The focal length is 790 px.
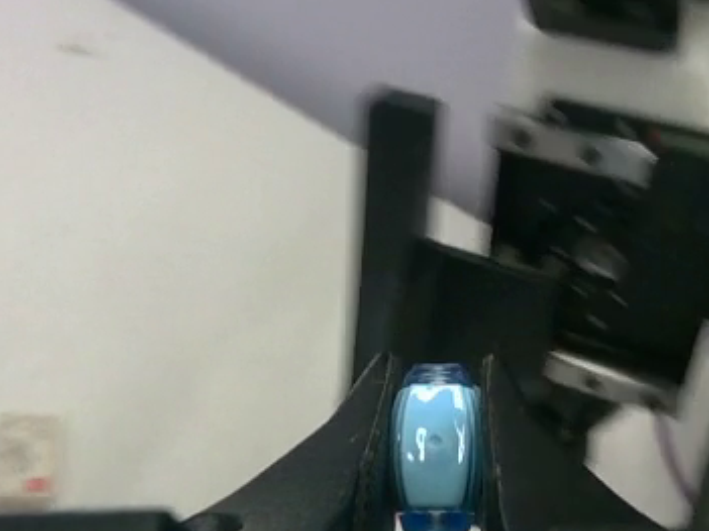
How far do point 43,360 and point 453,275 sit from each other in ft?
1.267

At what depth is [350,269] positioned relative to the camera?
703mm

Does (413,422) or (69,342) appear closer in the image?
(413,422)

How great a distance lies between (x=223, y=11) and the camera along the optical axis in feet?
2.813

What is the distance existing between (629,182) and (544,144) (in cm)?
2.6

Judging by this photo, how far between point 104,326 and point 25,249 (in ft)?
0.259

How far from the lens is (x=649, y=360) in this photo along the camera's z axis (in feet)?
0.766

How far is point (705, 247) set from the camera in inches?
7.97

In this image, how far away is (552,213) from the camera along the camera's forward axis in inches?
8.99

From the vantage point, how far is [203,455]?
53.4 centimetres

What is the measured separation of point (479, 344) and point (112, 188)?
1.565ft

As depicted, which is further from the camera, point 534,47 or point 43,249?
point 43,249

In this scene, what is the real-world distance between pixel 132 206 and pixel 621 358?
49.2cm

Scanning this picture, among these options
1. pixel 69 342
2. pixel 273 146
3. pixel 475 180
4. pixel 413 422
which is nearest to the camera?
pixel 413 422

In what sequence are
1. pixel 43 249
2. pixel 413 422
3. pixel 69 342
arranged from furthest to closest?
pixel 43 249, pixel 69 342, pixel 413 422

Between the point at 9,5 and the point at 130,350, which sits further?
the point at 9,5

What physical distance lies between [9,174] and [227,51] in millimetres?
328

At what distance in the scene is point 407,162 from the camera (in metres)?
0.217

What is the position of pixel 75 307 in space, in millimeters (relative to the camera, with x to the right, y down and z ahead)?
(-187, 29, 571)

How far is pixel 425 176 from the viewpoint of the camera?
21.9cm

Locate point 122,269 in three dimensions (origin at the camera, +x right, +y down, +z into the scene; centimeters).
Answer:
(-16.7, 0.3, 60.9)

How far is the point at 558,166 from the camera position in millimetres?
219

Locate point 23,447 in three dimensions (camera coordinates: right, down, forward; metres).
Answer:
(-0.192, 0.107, 0.495)
